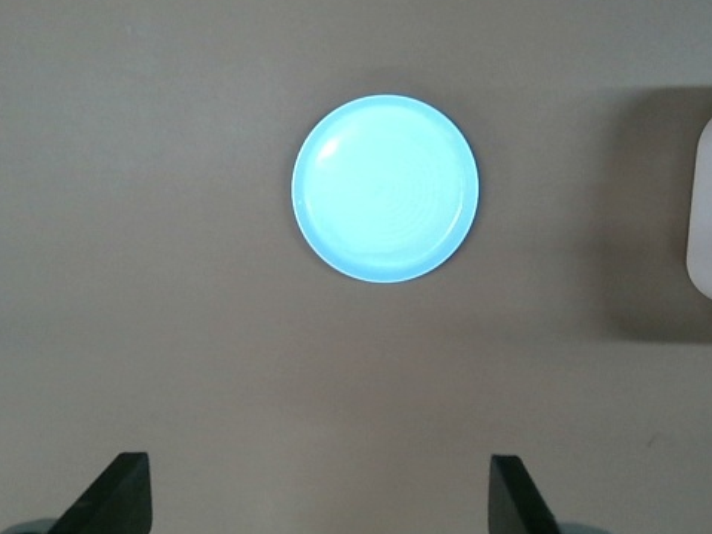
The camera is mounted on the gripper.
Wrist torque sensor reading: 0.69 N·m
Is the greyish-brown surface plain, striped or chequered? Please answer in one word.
Plain
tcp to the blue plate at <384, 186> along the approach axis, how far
432 mm
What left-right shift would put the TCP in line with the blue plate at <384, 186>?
39 mm right
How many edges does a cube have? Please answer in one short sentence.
A cube has twelve edges.
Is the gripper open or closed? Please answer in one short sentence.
The gripper is open.
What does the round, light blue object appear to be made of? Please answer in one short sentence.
It appears to be made of plastic.
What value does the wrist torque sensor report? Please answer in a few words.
0.69 N·m
